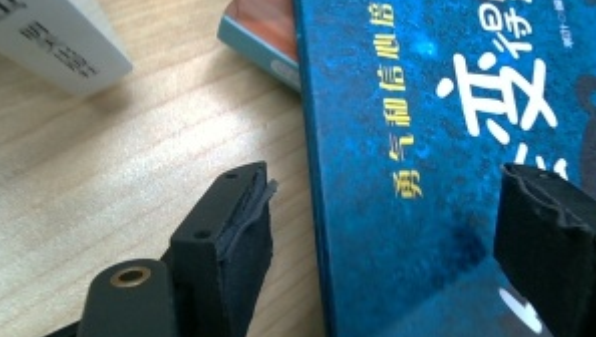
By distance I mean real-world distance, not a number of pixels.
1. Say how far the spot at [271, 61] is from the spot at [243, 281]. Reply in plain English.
About 60 millimeters apart.
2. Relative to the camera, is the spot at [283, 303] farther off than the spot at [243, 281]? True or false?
True
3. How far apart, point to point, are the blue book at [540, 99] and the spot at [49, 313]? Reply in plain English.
They're about 138 millimeters apart.
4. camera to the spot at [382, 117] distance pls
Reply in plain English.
Somewhere near 98 millimeters.
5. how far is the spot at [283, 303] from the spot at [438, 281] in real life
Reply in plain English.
42 millimeters
